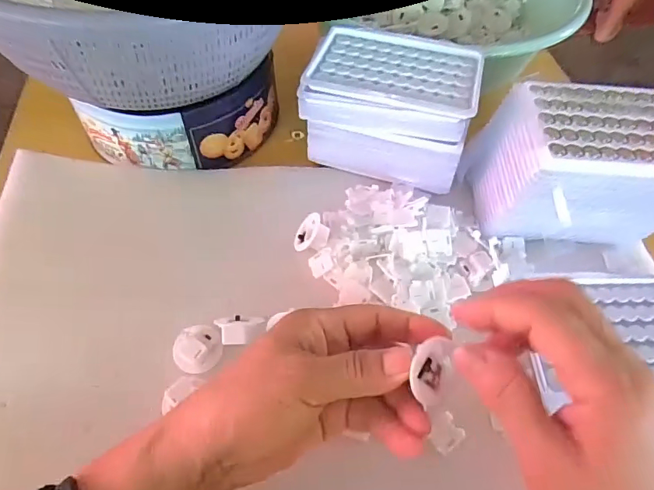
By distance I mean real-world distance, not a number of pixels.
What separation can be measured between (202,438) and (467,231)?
0.25 m

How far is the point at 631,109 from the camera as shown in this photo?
332 millimetres

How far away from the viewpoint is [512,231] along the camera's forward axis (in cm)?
34.8

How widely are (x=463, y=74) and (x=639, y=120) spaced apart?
128 mm

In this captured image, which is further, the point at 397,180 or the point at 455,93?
the point at 397,180

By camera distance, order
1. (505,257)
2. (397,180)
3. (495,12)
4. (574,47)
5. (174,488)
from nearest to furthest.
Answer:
1. (174,488)
2. (505,257)
3. (397,180)
4. (495,12)
5. (574,47)

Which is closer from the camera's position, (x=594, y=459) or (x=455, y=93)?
(x=594, y=459)

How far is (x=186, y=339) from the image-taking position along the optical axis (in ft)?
1.00

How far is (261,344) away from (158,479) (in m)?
0.07

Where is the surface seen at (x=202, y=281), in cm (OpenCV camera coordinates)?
(-9.8, 2.9, 35.9)

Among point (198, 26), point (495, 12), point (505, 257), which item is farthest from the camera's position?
point (495, 12)

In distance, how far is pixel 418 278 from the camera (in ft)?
1.13

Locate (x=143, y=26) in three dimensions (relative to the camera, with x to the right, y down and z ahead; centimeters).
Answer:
(-12.0, -14.3, 30.1)

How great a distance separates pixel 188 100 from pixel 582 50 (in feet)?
6.98

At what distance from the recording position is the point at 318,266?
35.0 centimetres

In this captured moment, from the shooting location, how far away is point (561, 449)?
179 mm

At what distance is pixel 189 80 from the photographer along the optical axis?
343 mm

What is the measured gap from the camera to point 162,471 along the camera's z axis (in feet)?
0.68

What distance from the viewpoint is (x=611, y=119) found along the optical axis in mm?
321

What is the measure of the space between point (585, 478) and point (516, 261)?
212mm

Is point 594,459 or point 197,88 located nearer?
point 594,459

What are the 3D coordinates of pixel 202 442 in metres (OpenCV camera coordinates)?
(-0.057, 0.090, 0.210)

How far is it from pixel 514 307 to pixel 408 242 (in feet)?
0.53
